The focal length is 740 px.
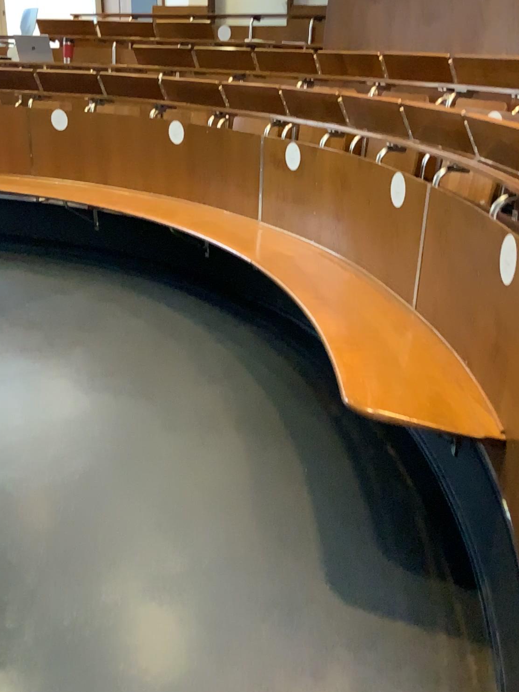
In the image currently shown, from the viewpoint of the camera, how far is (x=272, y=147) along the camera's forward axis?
13.4ft

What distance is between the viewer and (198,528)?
2.47 meters

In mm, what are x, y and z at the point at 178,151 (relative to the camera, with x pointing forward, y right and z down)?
(4815, -534, -1277)

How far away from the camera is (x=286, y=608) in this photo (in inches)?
83.9

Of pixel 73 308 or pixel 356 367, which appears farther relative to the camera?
pixel 73 308

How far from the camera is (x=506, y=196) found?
7.27 feet

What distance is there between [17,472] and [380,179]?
6.23 feet

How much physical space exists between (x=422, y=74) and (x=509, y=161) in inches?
96.0

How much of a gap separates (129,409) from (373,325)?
3.71 ft

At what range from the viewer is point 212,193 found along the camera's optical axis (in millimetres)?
4505

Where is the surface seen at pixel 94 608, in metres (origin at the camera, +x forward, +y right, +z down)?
(2.11, -0.46, 0.73)

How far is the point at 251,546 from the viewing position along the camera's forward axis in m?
2.40

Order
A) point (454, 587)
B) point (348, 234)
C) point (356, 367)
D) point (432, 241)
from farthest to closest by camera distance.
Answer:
point (348, 234), point (432, 241), point (356, 367), point (454, 587)

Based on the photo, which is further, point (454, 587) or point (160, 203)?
point (160, 203)

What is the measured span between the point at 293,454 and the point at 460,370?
783 mm

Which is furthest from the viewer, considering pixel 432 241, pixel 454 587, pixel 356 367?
pixel 432 241

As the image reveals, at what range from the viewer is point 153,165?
16.1 ft

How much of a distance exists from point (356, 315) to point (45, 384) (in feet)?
4.91

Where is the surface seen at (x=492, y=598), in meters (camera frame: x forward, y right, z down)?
(2.03, 0.63, 0.68)

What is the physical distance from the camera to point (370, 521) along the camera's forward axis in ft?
8.28

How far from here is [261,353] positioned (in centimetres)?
386

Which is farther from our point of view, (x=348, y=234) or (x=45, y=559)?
(x=348, y=234)

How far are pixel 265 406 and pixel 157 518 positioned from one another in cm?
92
